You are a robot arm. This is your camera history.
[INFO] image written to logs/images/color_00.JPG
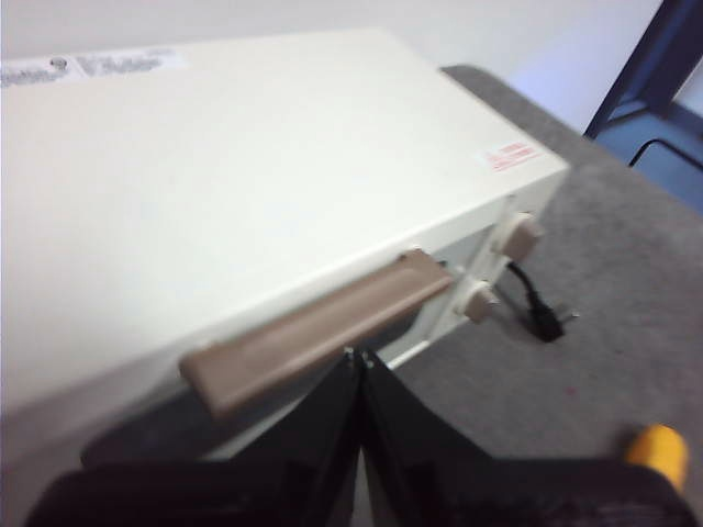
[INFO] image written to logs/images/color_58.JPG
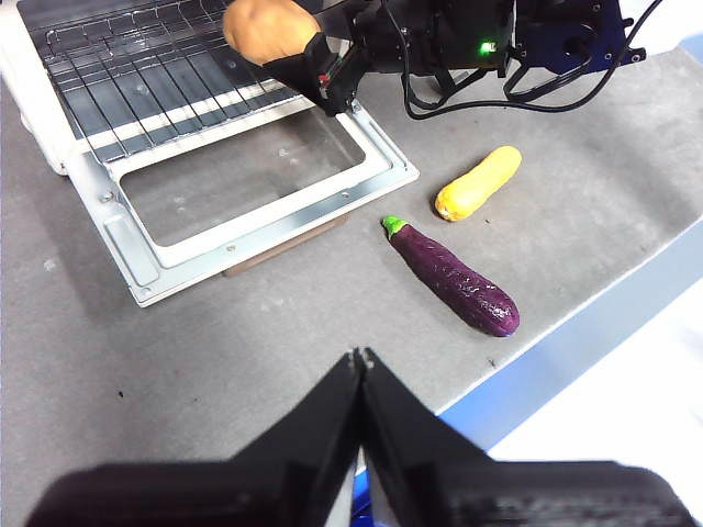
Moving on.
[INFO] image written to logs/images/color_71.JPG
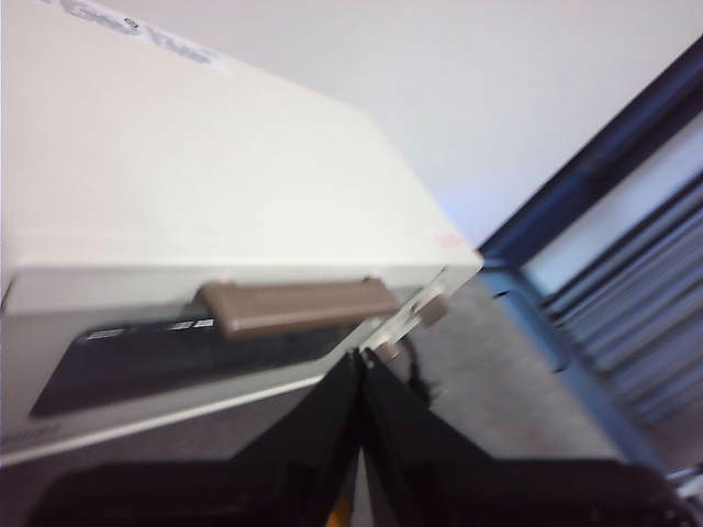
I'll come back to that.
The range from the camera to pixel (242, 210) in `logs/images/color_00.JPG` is 23.9 cm.
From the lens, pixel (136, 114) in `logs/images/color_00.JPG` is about 27.1 cm away.
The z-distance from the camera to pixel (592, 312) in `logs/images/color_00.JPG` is 55.1 cm.
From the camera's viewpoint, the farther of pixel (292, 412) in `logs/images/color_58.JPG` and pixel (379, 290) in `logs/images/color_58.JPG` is pixel (379, 290) in `logs/images/color_58.JPG`.
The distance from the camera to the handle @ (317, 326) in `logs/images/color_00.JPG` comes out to 21.8 cm.
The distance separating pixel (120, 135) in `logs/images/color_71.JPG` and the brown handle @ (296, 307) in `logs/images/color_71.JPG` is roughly 11.9 cm.
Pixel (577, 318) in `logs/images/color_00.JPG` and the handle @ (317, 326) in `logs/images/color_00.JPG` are 41.0 cm apart.
